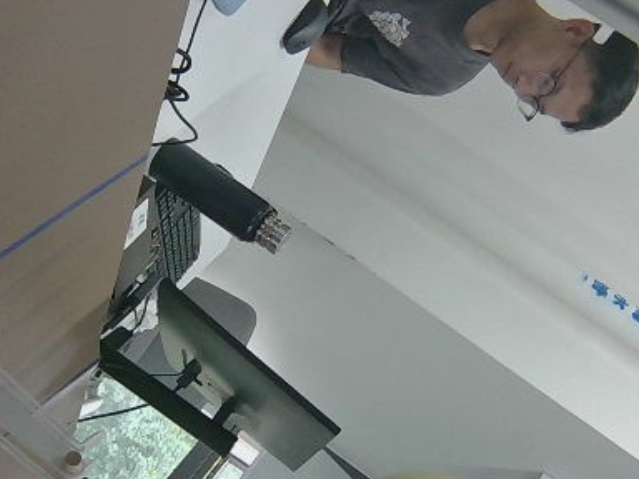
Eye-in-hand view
Query: What distance separates point (446, 323) from the camera in m? A rough figure will do.
Result: Around 2.4 m
Query: Point (132, 17) and point (523, 338): which one is nearer to the camera?
Result: Point (132, 17)
Query: Please determine how far apart point (446, 323) and point (611, 338) are. Give it in m. A rough figure will do.
Result: Around 0.6 m
